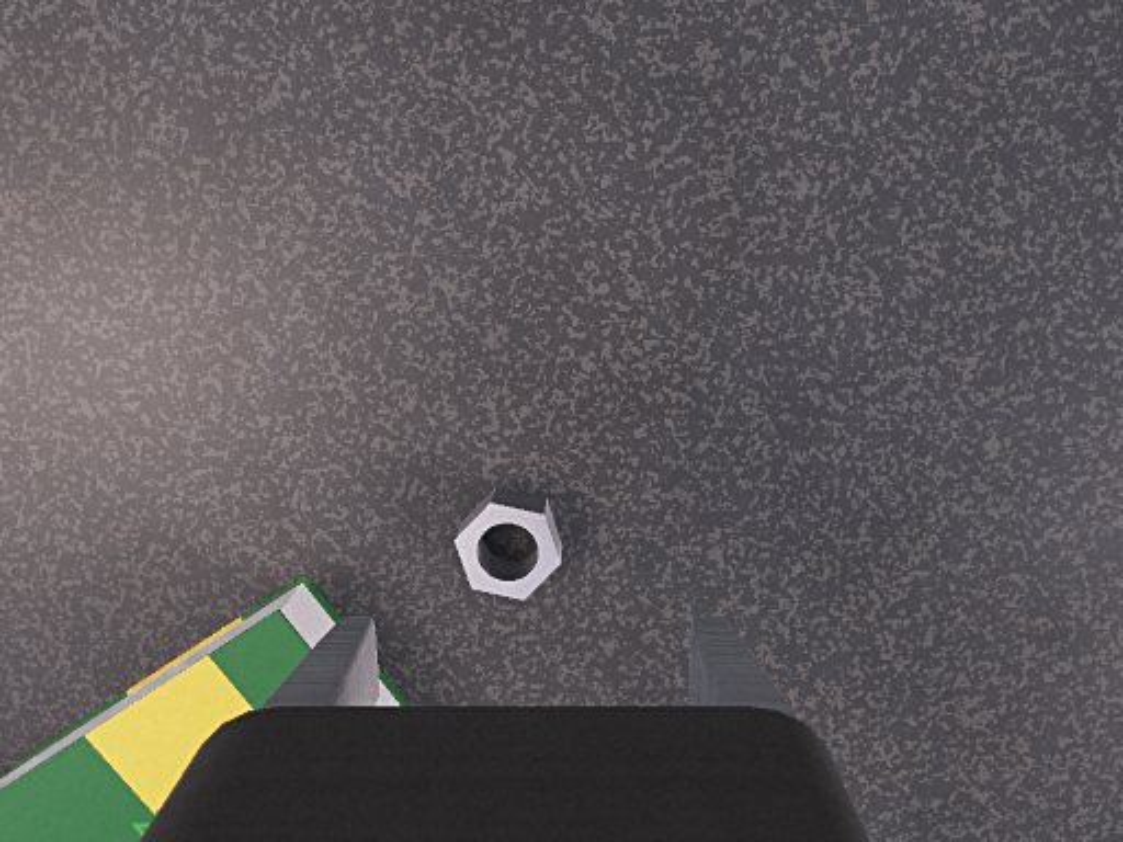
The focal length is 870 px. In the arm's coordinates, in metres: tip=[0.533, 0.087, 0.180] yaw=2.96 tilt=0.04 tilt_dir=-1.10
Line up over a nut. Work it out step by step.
Nut: pixel (498, 569)
Spot straight below the gripper: (551, 510)
Offset right in the image ≈ -0.015 m
Offset up in the image ≈ -0.015 m
Image right, in the arm's axes = (cos(yaw), sin(yaw)) = (cos(2.96), sin(2.96)) = (-0.984, 0.181)
Image up, in the arm's axes = (-sin(yaw), cos(yaw)) = (-0.181, -0.984)
Move = offset right * image right + offset up * image up = -0.015 * (-0.984, 0.181) + (-0.015) * (-0.181, -0.984) = (0.017, 0.012) m
Target = tip + move = (0.533, 0.087) + (0.017, 0.012) = (0.550, 0.099) m
Distance to move = sqrt(0.017^2 + 0.012^2) = 0.021 m
Lined up before the move (within 0.02 m)? 0.021 >= 0.02, so no
